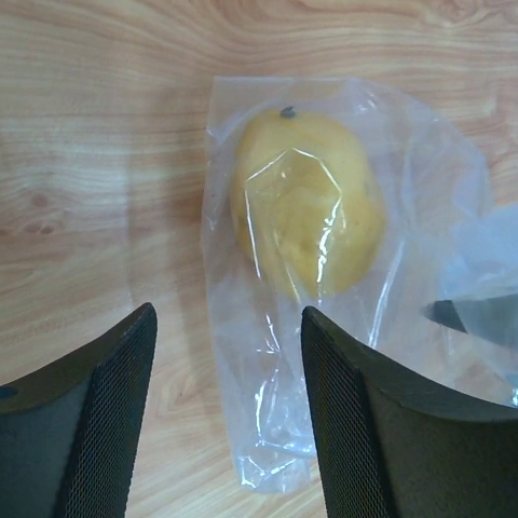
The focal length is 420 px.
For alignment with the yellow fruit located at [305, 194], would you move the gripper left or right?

right

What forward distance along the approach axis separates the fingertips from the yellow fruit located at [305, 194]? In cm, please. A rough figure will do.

7cm

